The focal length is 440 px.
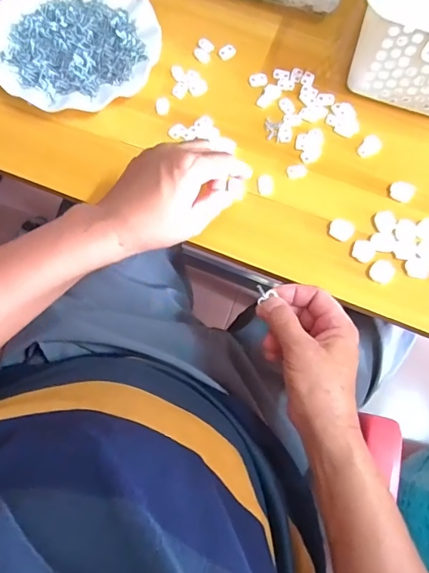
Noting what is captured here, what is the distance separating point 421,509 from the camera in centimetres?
49.6

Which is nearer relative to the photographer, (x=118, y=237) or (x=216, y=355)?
(x=118, y=237)

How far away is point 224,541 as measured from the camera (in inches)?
11.00

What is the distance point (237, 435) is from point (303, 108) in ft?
1.153

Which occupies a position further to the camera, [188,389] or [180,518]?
[188,389]

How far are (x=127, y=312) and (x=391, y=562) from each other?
0.311 m

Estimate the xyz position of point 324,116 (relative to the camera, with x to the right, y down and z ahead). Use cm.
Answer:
(12.2, -18.7, 48.6)

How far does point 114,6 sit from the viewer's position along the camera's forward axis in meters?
0.508

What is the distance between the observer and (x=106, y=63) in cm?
48.1

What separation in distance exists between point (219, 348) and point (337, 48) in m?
0.376

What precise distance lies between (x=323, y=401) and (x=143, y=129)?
0.345 meters

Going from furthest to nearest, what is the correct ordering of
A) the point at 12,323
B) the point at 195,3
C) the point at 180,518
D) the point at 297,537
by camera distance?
the point at 195,3
the point at 297,537
the point at 12,323
the point at 180,518

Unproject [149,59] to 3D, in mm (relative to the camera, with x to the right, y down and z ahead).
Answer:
(-71, -246, 477)

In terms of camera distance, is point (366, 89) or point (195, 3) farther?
point (195, 3)

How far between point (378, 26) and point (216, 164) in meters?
0.207

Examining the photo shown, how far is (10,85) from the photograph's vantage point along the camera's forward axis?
18.00 inches

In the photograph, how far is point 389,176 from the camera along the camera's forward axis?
18.32 inches

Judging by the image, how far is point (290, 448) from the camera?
0.418m

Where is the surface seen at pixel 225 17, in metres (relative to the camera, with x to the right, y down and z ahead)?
(0.013, -0.325, 0.532)

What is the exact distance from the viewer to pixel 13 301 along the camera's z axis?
0.330m

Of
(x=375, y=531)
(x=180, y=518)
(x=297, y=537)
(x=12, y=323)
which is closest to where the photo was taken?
(x=180, y=518)

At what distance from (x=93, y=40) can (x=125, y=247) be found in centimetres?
28.3

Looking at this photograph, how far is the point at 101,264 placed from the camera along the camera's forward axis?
354mm
